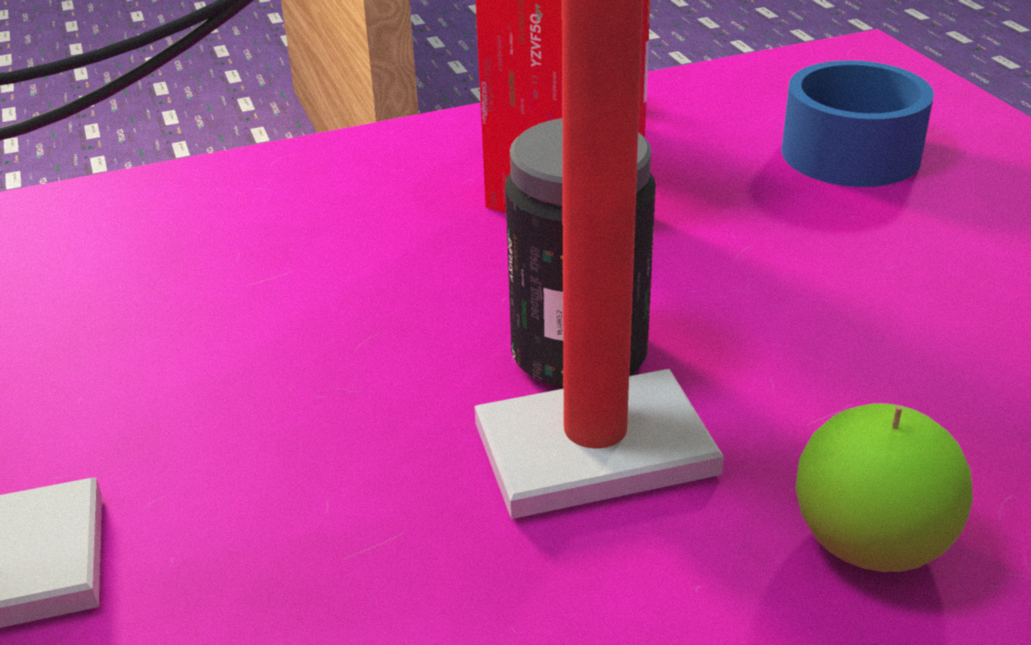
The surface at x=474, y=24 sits 110.7 inches from the camera.
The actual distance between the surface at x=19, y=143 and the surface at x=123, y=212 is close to 70.1 inches.
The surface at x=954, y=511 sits 18.1 inches from the camera.
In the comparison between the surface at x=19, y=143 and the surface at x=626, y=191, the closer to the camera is the surface at x=626, y=191.
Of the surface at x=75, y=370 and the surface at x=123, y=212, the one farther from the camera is the surface at x=123, y=212.
